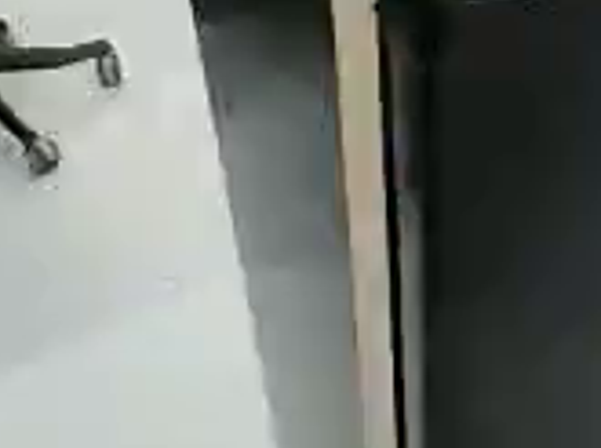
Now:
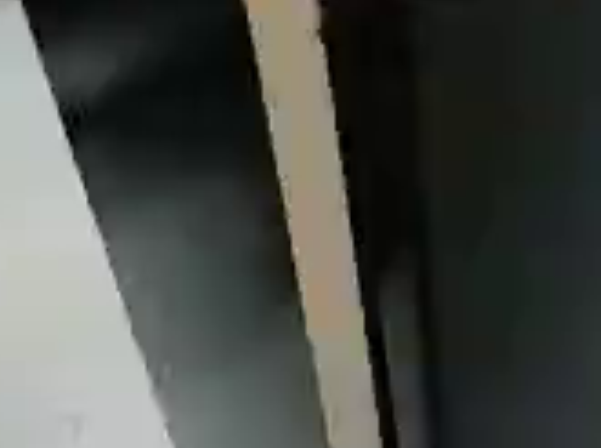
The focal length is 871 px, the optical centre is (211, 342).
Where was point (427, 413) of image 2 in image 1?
[426, 331]
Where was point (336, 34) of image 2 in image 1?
[390, 14]
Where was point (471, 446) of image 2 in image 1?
[461, 365]
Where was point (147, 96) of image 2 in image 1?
[258, 13]
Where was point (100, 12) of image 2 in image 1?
out of view
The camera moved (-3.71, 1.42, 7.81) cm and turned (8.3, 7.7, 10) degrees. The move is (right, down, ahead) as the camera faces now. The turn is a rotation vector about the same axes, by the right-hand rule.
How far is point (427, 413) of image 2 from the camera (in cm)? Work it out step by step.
Match in image 1: (426, 331)
Lens distortion: small
Without the rotation = (426, 331) rotated by (-8.3, -7.7, -10) degrees = (312, 430)
Disparity in x = 312 - 427 = -115 px
Pixels from centre = 312 - 211 = 101 px
Depth = (focal length * move right - pixels from centre * move ahead) / disparity = (871 * (-3.71) - 101 * 7.81) / (-115) = (-3231.41 - 788.81) / (-115) = -4020.22 / (-115) = 35.0 cm
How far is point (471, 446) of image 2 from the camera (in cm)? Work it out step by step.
Match in image 1: (461, 365)
Lens distortion: small
Without the rotation = (461, 365) rotated by (-8.3, -7.7, -10) degrees = (352, 456)
Disparity in x = 352 - 471 = -119 px
Pixels from centre = 352 - 211 = 141 px
Depth = (focal length * move right - pixels from centre * move ahead) / disparity = (871 * (-3.71) - 141 * 7.81) / (-119) = (-3231.41 - 1101.21) / (-119) = -4332.62 / (-119) = 36.4 cm
